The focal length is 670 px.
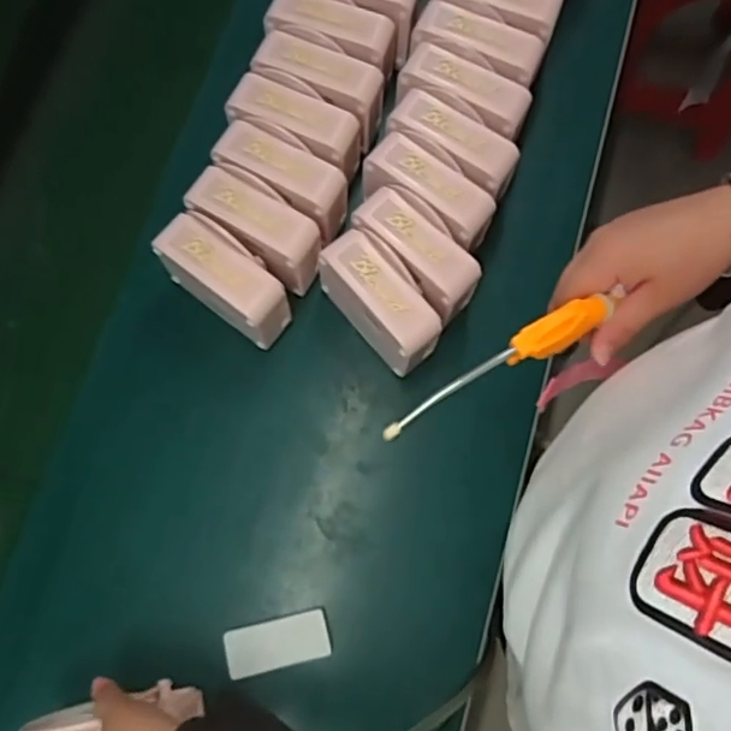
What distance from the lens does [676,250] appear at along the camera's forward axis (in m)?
0.434

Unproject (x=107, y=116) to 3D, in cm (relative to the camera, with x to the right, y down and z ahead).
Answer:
(-27.2, -26.3, 70.9)

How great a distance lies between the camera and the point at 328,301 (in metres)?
0.687

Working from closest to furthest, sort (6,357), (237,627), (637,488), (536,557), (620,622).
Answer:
(620,622)
(637,488)
(536,557)
(237,627)
(6,357)

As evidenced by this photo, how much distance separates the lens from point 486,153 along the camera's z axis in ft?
2.050

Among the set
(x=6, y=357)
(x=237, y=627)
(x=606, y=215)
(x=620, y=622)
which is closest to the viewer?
(x=620, y=622)

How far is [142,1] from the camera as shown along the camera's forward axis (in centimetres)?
71.1

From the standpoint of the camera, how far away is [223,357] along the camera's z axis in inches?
29.25

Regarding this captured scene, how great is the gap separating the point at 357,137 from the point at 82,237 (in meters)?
0.308

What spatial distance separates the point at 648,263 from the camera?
43.8cm

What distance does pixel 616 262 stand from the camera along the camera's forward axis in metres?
0.444

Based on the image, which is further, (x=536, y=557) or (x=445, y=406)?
(x=445, y=406)

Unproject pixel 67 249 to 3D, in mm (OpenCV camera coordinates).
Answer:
(-313, -122, 708)

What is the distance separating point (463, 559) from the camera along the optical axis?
0.672 meters

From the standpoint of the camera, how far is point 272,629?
23.82 inches

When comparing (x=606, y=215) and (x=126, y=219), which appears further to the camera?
(x=606, y=215)

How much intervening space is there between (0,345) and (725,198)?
0.671 m

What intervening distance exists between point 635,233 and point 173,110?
48.9 centimetres

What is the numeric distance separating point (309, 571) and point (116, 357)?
12.37 inches

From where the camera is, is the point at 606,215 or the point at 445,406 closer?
the point at 445,406

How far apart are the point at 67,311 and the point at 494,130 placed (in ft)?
1.557

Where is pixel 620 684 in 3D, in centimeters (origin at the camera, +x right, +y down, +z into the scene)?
(8.4, 10.5, 22.2)

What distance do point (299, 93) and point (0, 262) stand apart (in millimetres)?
357
